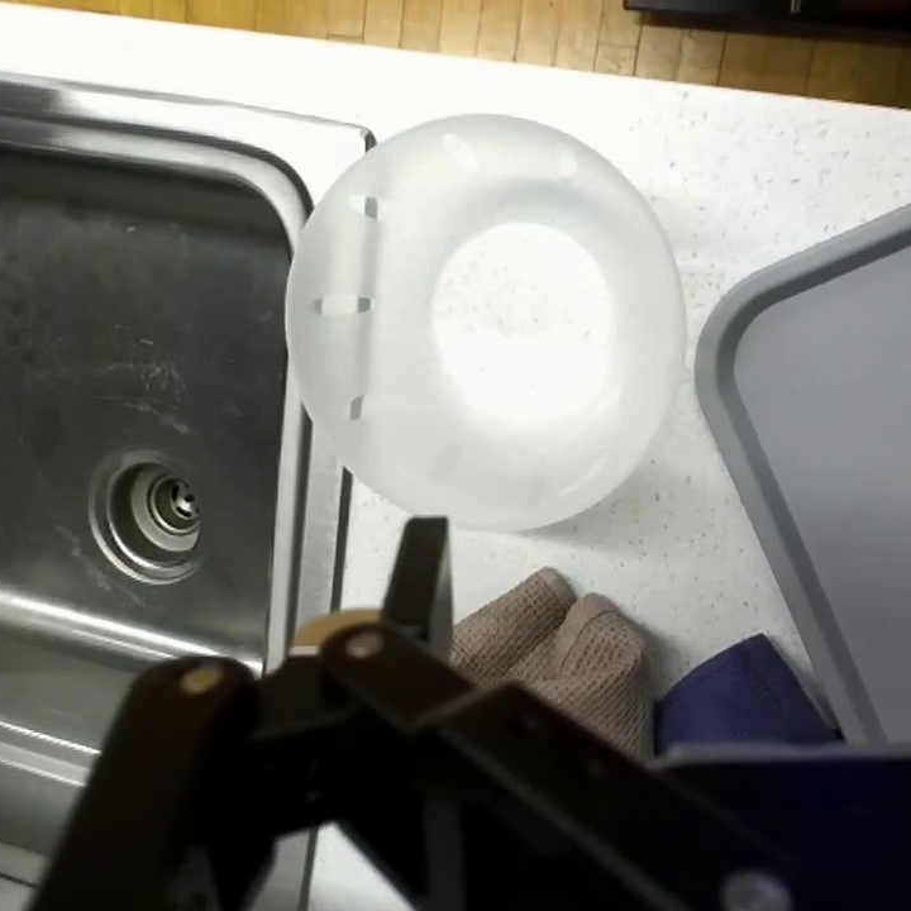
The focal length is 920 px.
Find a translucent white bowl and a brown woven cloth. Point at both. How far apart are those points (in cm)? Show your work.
Translucent white bowl: at (486, 314), depth ≈ 53.0 cm
Brown woven cloth: at (553, 640), depth ≈ 53.5 cm
Gap across the image ≈ 19.3 cm
Depth gap = 53.5 − 53.0 = 0.5 cm
Straight-line distance = √(gap across the image² + depth gap²) = √(19.3² + 0.5²) = 19.3 cm
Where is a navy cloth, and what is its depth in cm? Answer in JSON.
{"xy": [739, 704], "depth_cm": 50.4}
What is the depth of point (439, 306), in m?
0.535
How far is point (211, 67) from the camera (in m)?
0.541
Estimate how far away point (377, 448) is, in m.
0.499
